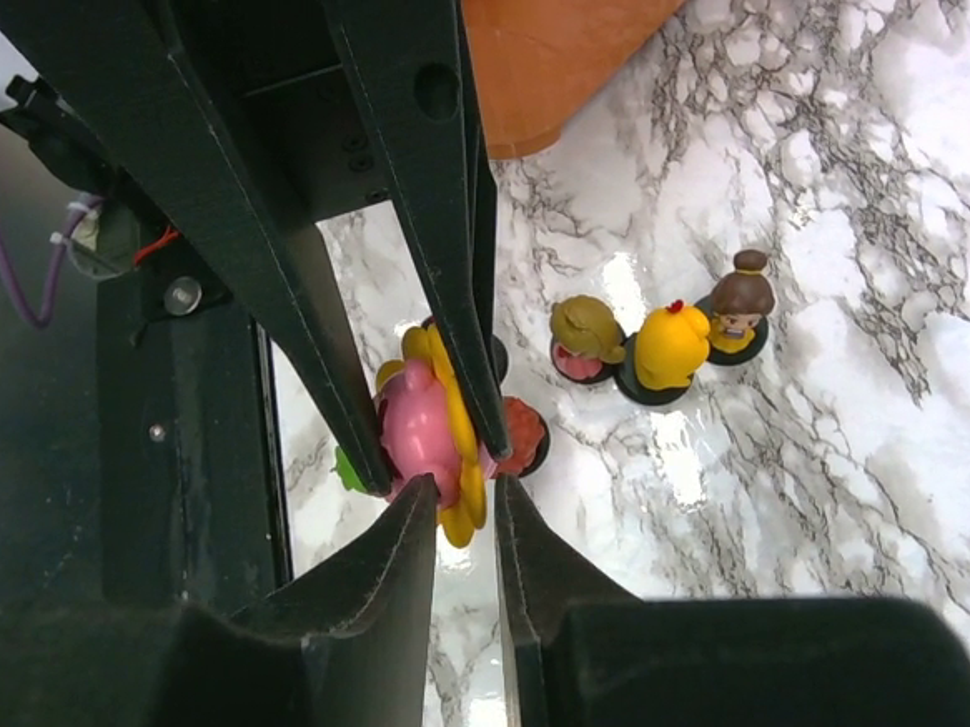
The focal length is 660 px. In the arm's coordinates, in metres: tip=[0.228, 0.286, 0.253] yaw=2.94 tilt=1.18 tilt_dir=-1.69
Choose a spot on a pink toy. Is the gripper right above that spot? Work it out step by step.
Pink toy: pixel (411, 400)
Where the gripper would land: (466, 489)
Gap right in the image ~ -0.011 m
Gap up in the image ~ 0.020 m
Image right, in the arm's axes = (cos(yaw), sin(yaw)) = (cos(2.94), sin(2.94)) = (-0.980, 0.200)
Image up, in the arm's axes = (-sin(yaw), cos(yaw)) = (-0.200, -0.980)
Move = gap right * image right + gap up * image up = -0.011 * (-0.980, 0.200) + 0.020 * (-0.200, -0.980) = (0.007, -0.022) m
New position = tip + move = (0.228, 0.286) + (0.007, -0.022) = (0.235, 0.264) m
Distance to move = sqrt(0.007**2 + (-0.022)**2) = 0.023 m
Lined up (within 0.02 m)? 0.023 >= 0.02, so no
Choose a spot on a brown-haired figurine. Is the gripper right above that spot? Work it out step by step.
Brown-haired figurine: pixel (741, 300)
Where the gripper would land: (466, 489)
Gap right in the image ~ 0.103 m
Gap up in the image ~ 0.122 m
Image right, in the arm's axes = (cos(yaw), sin(yaw)) = (cos(2.94), sin(2.94)) = (-0.980, 0.200)
Image up, in the arm's axes = (-sin(yaw), cos(yaw)) = (-0.200, -0.980)
Move = gap right * image right + gap up * image up = 0.103 * (-0.980, 0.200) + 0.122 * (-0.200, -0.980) = (-0.125, -0.099) m
New position = tip + move = (0.228, 0.286) + (-0.125, -0.099) = (0.103, 0.187) m
Distance to move = sqrt((-0.125)**2 + (-0.099)**2) = 0.159 m
Lined up (within 0.02 m)? 0.159 >= 0.02, so no
